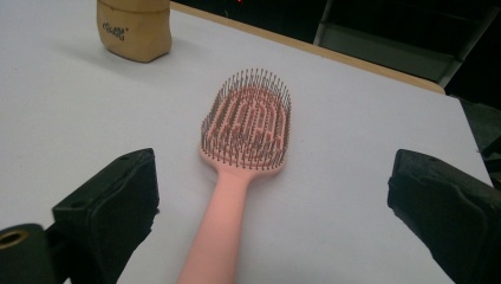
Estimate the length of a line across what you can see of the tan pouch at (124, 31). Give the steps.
Actual span ≈ 8.2 cm
Edges: (98, 31), (169, 31)
Apparent span = 169 - 98 = 71 px
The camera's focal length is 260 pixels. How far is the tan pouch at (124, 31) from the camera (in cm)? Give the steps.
Distance from the camera = focal length · actual span / apparent span = 260 · 8.2 / 71 = 30.0 cm
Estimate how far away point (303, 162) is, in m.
0.22
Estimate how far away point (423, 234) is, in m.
0.07
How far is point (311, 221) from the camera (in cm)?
17.7
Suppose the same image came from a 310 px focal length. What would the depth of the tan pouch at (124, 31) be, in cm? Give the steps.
Distance from the camera = focal length · actual span / apparent span = 310 · 8.2 / 71 = 35.8 cm
